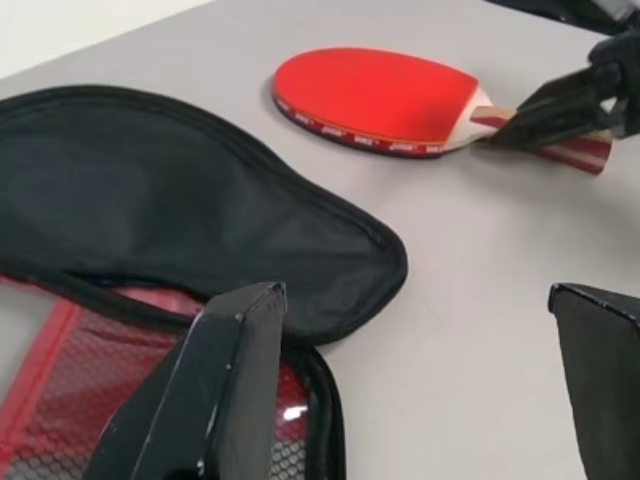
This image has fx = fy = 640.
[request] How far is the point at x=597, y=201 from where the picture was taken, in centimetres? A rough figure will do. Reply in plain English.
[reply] About 39 cm from the camera.
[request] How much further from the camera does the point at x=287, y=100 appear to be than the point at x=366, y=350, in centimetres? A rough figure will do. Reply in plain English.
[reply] Depth difference is 16 cm.
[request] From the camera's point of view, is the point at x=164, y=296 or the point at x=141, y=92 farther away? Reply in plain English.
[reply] The point at x=141, y=92, it's more distant.
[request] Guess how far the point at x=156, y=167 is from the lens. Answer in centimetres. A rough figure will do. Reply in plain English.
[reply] Somewhere near 37 cm.
